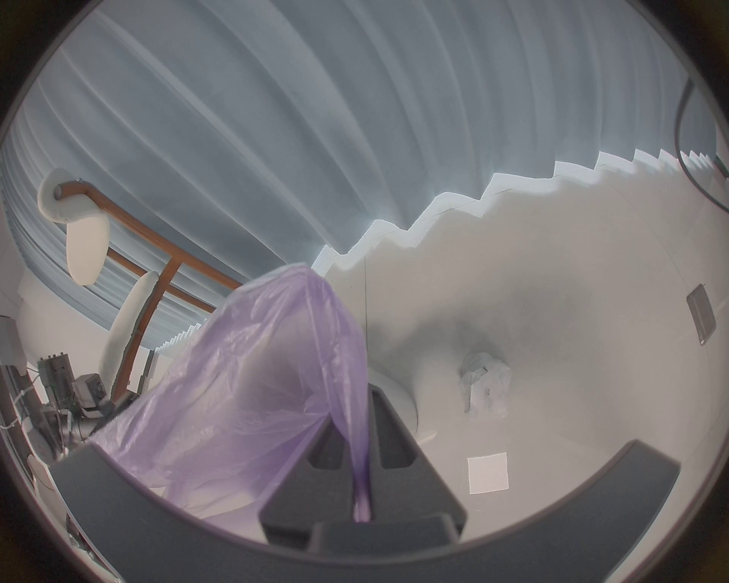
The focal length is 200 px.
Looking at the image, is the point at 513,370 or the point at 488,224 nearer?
the point at 513,370

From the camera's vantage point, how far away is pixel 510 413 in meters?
0.239

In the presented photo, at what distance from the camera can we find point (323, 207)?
0.482 metres

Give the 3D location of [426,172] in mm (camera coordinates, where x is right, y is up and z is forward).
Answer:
(166, 316, 463)

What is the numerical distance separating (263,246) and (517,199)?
82.4 centimetres

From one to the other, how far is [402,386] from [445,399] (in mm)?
86

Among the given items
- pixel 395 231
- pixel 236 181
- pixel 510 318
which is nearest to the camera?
pixel 510 318

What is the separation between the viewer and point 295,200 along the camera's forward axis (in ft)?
1.412

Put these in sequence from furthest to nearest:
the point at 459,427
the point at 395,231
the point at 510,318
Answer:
the point at 395,231 → the point at 510,318 → the point at 459,427

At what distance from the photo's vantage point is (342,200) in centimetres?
50.8

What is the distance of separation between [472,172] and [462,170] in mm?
29

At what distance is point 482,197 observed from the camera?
484 mm

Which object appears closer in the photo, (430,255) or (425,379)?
(425,379)

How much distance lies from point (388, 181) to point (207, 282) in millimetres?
784

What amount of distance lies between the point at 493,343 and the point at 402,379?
0.183 metres

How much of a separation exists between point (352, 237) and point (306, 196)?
18.8 centimetres

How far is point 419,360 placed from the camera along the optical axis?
365mm

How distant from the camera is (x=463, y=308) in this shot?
1.221 ft

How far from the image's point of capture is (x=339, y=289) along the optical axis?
0.590 metres

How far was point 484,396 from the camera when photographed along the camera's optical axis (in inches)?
8.86

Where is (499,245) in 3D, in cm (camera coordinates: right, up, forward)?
(31.0, 10.6, 39.2)

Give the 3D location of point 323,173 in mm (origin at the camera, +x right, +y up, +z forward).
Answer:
(-99, 293, 441)

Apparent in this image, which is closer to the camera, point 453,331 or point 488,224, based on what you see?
point 453,331
